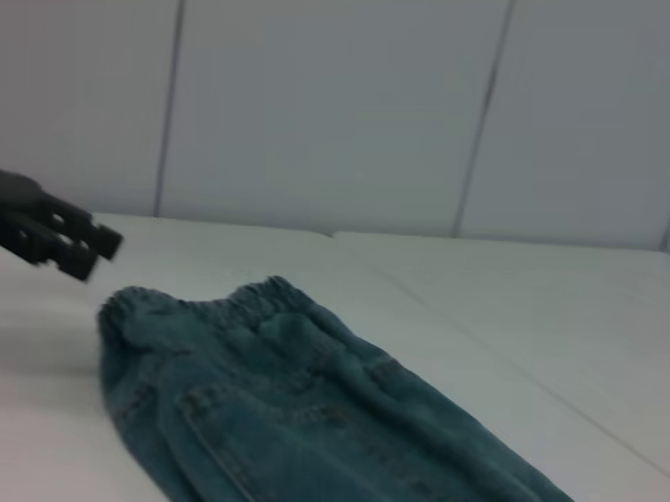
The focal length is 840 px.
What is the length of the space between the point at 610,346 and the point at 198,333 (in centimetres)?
43.6

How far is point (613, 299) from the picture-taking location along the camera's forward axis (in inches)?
38.61

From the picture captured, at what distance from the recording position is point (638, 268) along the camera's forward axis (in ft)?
3.805

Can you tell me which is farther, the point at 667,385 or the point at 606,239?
the point at 606,239

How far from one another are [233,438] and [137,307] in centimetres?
12.8

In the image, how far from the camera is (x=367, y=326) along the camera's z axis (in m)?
0.717

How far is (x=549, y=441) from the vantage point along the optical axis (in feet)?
1.903

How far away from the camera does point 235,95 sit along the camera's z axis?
876 millimetres

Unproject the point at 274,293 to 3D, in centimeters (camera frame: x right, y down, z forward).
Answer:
(-4.6, 3.2, 63.6)

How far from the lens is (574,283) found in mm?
1016

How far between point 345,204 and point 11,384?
54.9 cm

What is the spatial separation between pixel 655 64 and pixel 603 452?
2.340 ft

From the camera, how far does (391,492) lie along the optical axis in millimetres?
456

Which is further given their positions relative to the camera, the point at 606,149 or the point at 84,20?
the point at 606,149

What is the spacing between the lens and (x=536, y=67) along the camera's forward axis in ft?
3.398

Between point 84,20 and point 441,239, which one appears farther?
point 441,239

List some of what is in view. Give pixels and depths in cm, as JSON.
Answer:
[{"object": "shorts", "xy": [313, 444], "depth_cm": 48.9}, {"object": "pale panelled wall", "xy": [356, 52], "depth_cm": 91.4}, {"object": "waist", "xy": [215, 313], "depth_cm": 59.8}]

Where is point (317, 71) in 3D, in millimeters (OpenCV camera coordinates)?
(-19, -192, 904)
